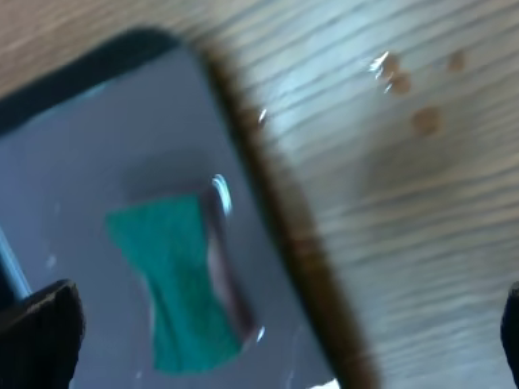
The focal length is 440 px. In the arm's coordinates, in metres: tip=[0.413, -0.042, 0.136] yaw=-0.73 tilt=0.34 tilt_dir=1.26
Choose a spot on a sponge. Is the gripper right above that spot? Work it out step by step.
Sponge: pixel (157, 235)
Going straight down, the gripper lands at: (329, 178)
Error right in the image ~ -0.088 m
Error up in the image ~ -0.029 m
Image right, in the arm's axes = (cos(yaw), sin(yaw)) = (cos(-0.73), sin(-0.73)) = (0.745, -0.667)
Image up, in the arm's axes = (-sin(yaw), cos(yaw)) = (0.667, 0.745)
Move = error right * image right + error up * image up = -0.088 * (0.745, -0.667) + (-0.029) * (0.667, 0.745) = (-0.085, 0.037) m
New position = tip + move = (0.413, -0.042) + (-0.085, 0.037) = (0.328, -0.005) m
Distance to move = sqrt((-0.085)**2 + 0.037**2) = 0.093 m
Lined up (within 0.02 m)? 0.093 >= 0.02, so no
